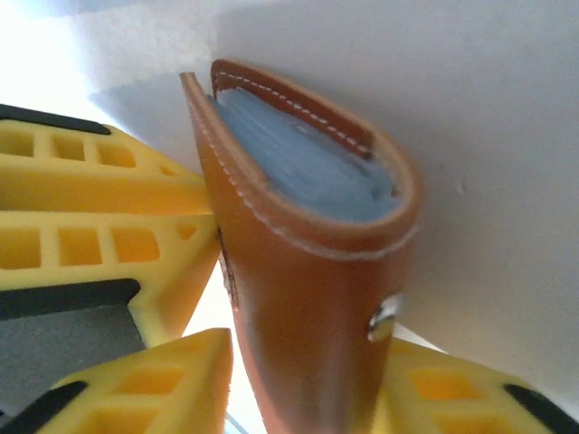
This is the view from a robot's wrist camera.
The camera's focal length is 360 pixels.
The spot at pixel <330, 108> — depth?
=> 7.0cm
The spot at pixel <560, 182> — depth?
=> 5.6cm
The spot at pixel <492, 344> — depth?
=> 8.0cm
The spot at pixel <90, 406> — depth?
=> 5.7cm
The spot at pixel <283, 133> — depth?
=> 7.5cm
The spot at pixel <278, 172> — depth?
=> 7.0cm
